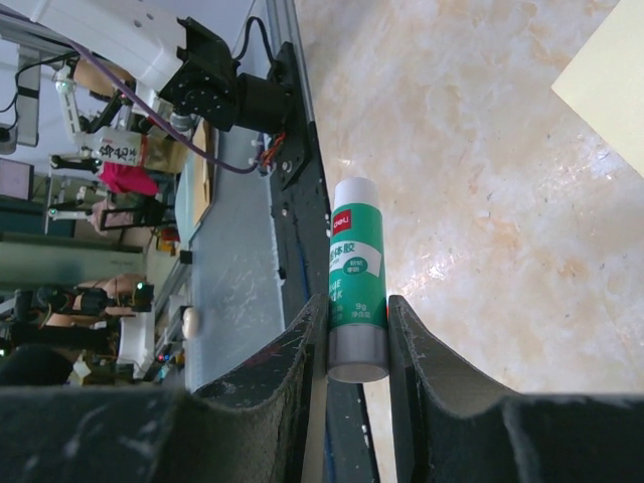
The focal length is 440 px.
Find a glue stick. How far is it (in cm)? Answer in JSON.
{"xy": [358, 356], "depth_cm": 12.5}
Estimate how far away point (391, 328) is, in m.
0.114
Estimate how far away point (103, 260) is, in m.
5.050
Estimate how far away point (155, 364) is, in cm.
102.0
